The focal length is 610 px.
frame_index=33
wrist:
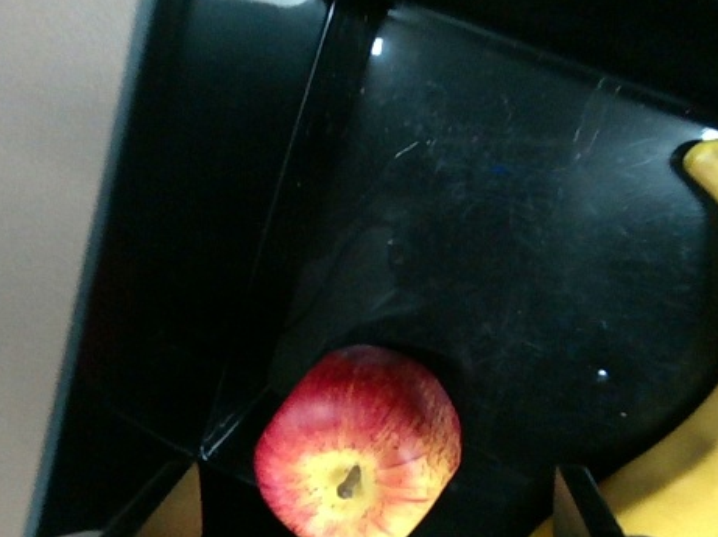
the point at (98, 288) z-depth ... 6.6 inches
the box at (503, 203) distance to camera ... 9.1 inches
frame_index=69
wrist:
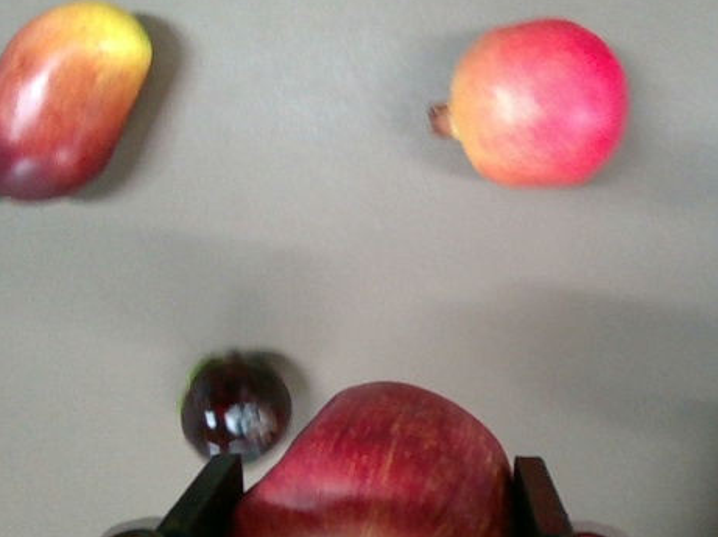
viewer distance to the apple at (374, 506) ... 4.8 inches
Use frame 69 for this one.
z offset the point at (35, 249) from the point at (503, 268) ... 2.7 inches
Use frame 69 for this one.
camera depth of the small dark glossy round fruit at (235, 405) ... 12.8 inches
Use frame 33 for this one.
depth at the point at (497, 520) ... 10.1 inches
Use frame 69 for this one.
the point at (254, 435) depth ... 12.8 inches
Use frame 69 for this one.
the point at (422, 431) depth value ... 5.2 inches
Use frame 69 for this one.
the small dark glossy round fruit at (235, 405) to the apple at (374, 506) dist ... 8.5 inches
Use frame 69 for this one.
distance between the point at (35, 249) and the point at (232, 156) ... 5.7 inches
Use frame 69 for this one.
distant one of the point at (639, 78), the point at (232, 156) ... The point at (232, 156)
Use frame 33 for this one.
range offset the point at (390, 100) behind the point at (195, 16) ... 2.9 inches
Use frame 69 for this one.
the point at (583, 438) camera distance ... 13.1 inches
